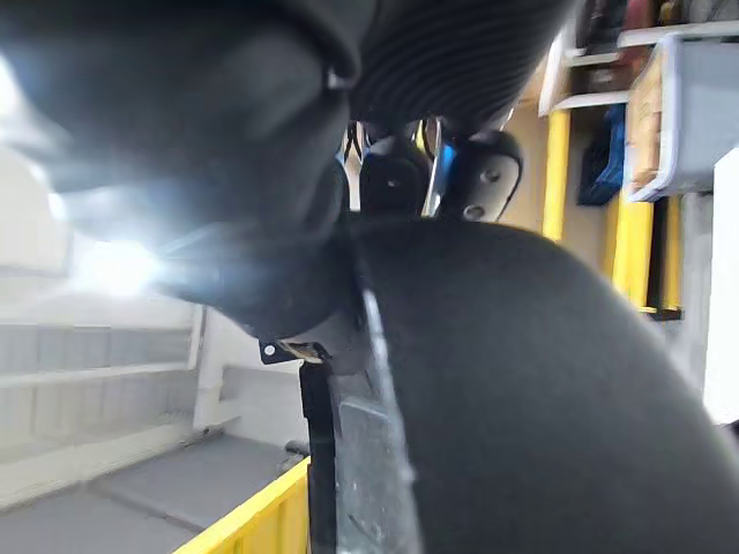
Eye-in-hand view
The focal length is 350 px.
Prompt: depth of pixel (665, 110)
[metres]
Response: 1.148 metres

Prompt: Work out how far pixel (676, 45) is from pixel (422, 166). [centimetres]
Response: 169.8 centimetres

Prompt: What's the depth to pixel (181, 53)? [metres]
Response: 0.039 metres

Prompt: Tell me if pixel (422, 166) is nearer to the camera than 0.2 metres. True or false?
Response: True

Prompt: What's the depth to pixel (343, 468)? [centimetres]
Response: 11.9 centimetres

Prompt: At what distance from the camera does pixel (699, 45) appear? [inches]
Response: 44.2 inches

